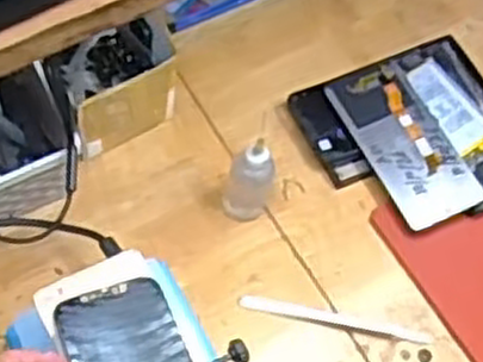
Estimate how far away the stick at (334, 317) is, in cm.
77.5
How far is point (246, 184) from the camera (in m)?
0.741
